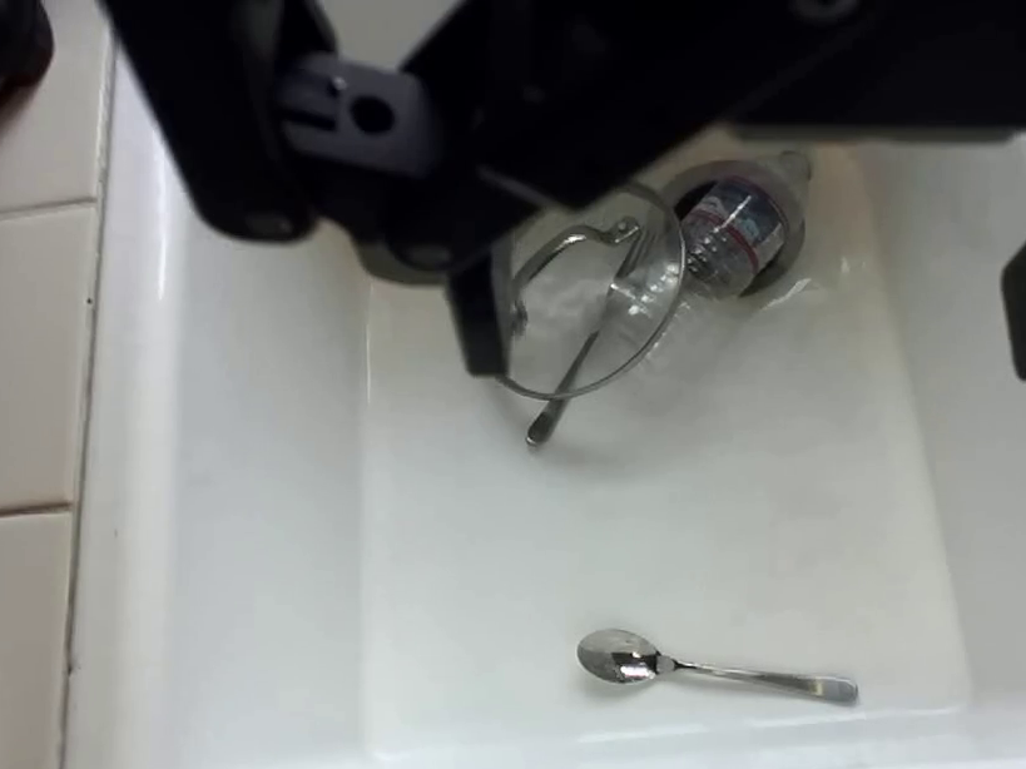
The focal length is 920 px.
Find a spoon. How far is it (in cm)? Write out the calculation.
Position in the image: (713, 671)
Edge pixels: (578, 648), (854, 704)
Apparent span = sqrt((854 - 578)**2 + (704 - 648)**2) = 282 px
Physical span ~ 9.4 cm
Distance = focal length * physical span / apparent span = 920 * 9.4 / 282 = 30.7 cm
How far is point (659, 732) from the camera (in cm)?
30.9
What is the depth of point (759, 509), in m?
0.327
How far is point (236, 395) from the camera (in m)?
0.292
